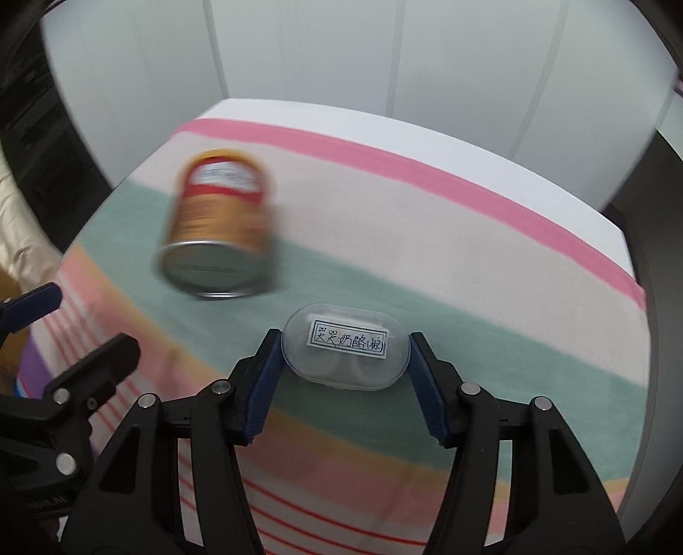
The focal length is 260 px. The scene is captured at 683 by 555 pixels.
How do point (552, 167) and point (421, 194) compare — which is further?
point (552, 167)

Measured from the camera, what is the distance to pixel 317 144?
0.687 ft

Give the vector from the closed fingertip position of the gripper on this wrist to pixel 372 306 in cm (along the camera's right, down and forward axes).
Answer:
(1.4, -1.7, 0.8)

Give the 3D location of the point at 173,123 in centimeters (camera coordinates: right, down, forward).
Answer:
(-79.8, -68.6, 90.2)

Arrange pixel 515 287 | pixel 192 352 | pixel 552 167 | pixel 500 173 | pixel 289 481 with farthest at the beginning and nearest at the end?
1. pixel 552 167
2. pixel 500 173
3. pixel 515 287
4. pixel 192 352
5. pixel 289 481

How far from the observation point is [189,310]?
0.13 m

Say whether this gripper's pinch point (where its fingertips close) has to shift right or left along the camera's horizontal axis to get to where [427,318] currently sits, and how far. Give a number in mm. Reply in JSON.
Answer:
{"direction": "right", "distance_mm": 44}

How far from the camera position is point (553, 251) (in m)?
0.16

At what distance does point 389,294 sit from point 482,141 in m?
0.89

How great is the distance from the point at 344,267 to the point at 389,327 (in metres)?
0.05

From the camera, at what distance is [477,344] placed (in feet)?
0.41

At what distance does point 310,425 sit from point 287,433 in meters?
0.01

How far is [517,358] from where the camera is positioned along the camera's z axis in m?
0.12

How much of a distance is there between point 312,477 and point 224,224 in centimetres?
12.4

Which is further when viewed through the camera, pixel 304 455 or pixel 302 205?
pixel 302 205

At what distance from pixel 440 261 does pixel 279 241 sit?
9.9 centimetres

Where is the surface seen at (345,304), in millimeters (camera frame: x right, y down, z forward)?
(1, 18, 138)

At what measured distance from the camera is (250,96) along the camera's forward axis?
1038mm

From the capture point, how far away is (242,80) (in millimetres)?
967

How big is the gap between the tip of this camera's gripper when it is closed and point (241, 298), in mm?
62

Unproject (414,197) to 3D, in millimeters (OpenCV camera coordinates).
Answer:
(51, -51, 178)

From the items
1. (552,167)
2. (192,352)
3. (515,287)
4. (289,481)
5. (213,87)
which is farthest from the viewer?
(213,87)

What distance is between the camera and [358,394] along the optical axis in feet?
0.38

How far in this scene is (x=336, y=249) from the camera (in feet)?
0.51

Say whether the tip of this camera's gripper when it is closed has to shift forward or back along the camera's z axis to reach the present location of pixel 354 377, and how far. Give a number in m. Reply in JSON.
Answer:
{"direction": "back", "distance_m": 0.022}

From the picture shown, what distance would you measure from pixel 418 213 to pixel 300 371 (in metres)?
0.12

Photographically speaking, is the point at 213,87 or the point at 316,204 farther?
the point at 213,87
